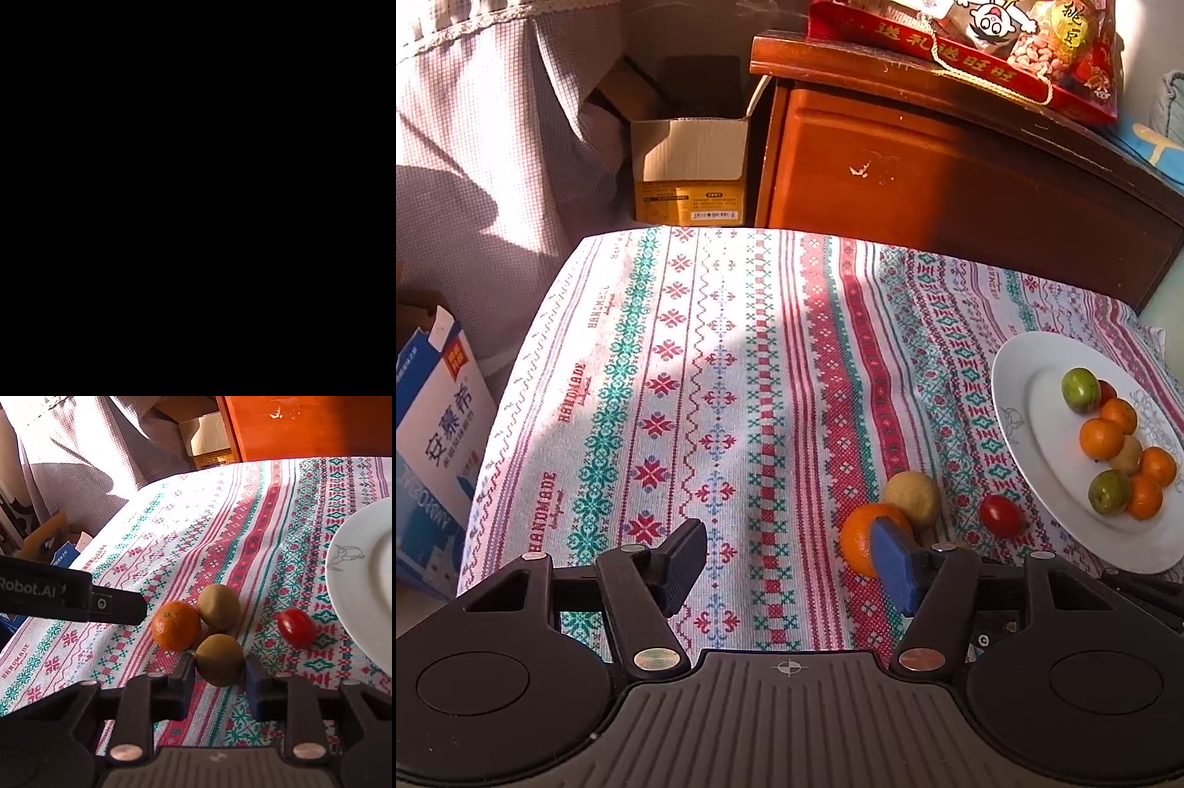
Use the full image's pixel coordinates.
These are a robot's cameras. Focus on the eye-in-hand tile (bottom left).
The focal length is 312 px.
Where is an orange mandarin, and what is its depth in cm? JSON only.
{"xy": [175, 626], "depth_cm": 18.7}
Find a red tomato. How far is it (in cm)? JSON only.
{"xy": [296, 627], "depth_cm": 17.2}
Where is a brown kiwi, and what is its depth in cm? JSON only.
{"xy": [218, 659], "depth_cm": 13.4}
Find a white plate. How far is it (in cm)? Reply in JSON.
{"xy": [368, 575], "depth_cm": 18.7}
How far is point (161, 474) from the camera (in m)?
0.565
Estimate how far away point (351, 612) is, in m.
0.164
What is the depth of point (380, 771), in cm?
4.6
